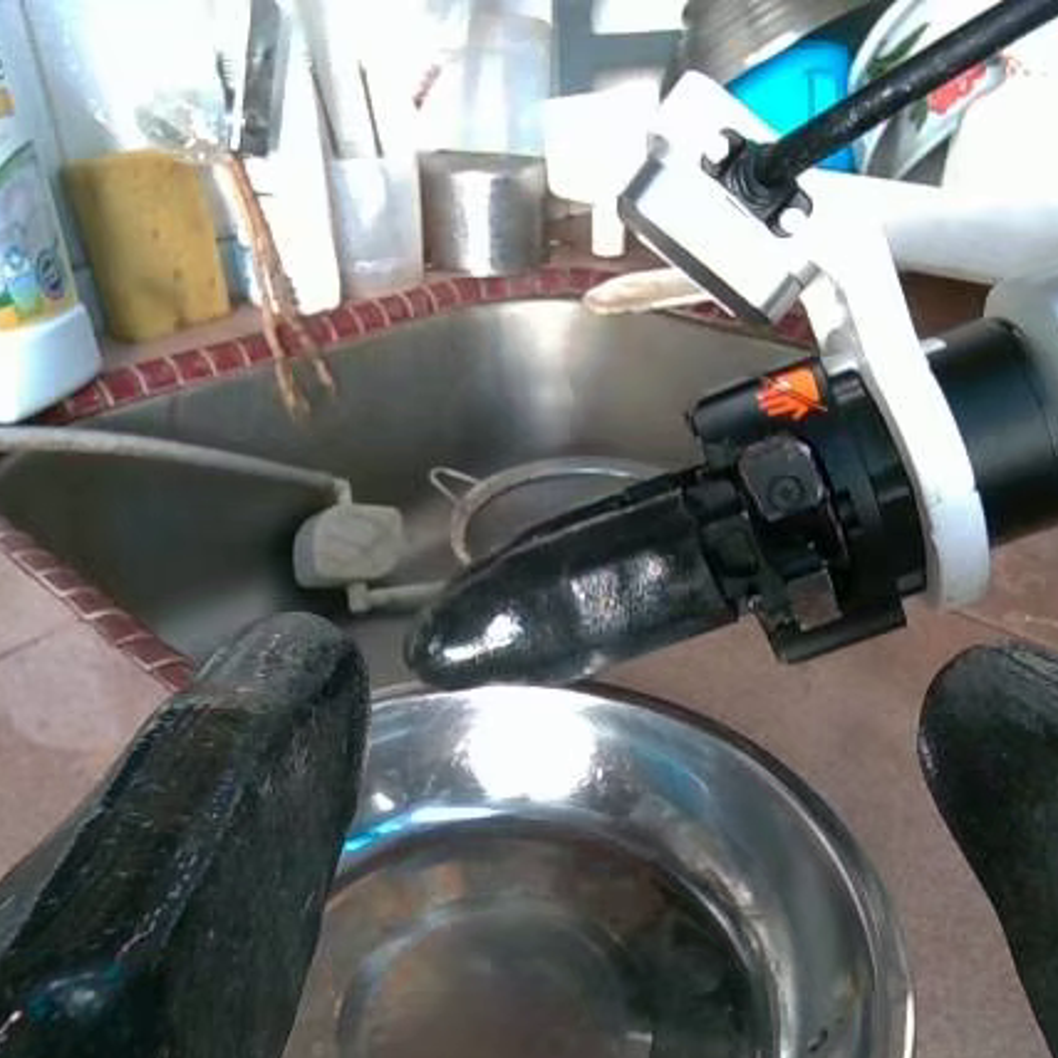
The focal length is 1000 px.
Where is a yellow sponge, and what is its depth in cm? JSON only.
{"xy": [137, 204], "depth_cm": 50.9}
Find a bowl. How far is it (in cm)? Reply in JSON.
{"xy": [610, 965], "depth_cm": 20.0}
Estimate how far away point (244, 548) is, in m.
0.556
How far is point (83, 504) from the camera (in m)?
0.472
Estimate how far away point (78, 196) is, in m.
0.500
